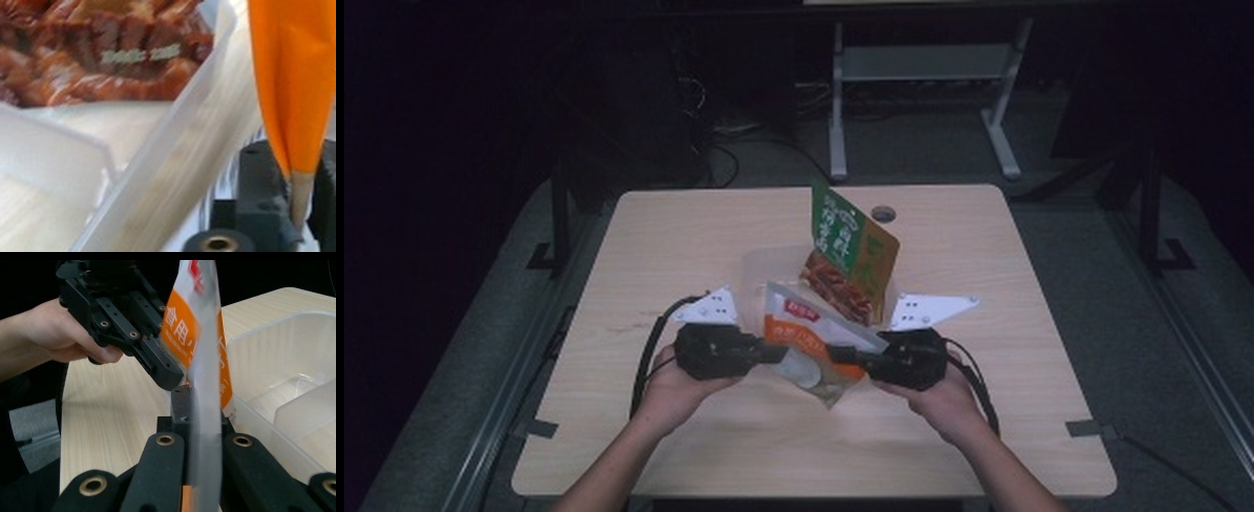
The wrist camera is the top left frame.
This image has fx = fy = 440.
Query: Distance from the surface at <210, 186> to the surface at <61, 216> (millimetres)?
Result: About 77 mm
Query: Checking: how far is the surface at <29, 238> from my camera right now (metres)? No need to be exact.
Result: About 0.22 m
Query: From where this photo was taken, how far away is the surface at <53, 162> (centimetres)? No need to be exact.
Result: About 21 cm
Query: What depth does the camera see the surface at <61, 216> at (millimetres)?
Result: About 227 mm
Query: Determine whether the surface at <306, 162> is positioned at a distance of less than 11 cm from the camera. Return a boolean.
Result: True
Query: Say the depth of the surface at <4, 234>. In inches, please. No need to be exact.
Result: About 9 in
